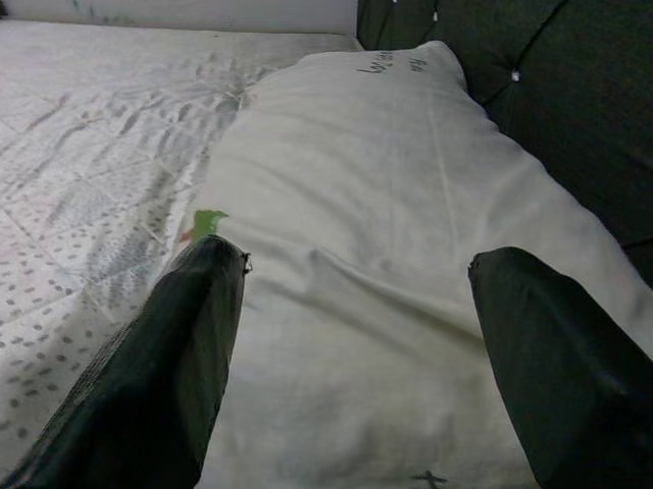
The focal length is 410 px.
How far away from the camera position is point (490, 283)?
95 millimetres

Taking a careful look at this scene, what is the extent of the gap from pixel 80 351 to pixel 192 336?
13.67 inches

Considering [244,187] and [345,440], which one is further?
[244,187]

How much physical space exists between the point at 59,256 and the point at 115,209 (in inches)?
3.78

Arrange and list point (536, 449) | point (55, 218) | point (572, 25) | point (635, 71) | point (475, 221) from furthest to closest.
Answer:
point (55, 218), point (572, 25), point (635, 71), point (475, 221), point (536, 449)

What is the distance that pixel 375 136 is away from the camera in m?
0.315

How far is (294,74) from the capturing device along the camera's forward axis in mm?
460

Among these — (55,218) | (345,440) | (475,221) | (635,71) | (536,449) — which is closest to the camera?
(536,449)

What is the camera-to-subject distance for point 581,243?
0.230 m

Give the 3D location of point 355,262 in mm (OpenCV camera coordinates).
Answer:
(15, 11, 224)

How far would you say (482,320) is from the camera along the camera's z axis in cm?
10.1

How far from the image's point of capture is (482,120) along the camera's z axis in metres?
0.374

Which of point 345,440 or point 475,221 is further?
point 475,221

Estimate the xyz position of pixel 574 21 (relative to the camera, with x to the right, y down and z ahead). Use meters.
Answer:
(0.213, -0.190, 0.355)

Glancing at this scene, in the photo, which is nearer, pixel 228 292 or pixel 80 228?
pixel 228 292

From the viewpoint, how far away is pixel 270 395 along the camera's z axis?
0.213m

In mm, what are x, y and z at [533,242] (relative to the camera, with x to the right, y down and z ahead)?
(114, 1, 229)

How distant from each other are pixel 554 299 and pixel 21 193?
633 mm

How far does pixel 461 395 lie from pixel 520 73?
37.2cm

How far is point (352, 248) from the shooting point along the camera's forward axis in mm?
233

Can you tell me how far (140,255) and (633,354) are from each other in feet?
1.509

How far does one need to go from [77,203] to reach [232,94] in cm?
43.0

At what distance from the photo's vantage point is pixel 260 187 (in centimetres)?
29.6
